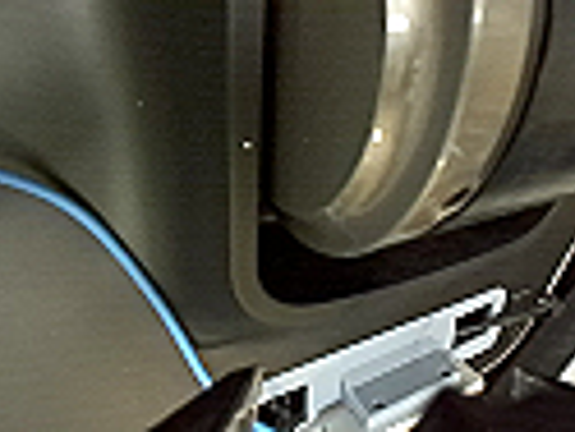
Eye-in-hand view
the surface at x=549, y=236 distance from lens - 29 cm
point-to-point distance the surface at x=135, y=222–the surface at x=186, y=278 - 3 cm
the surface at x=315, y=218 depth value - 12 cm
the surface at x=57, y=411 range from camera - 16 cm
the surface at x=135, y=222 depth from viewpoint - 15 cm
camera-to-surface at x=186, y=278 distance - 16 cm
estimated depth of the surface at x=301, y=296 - 17 cm
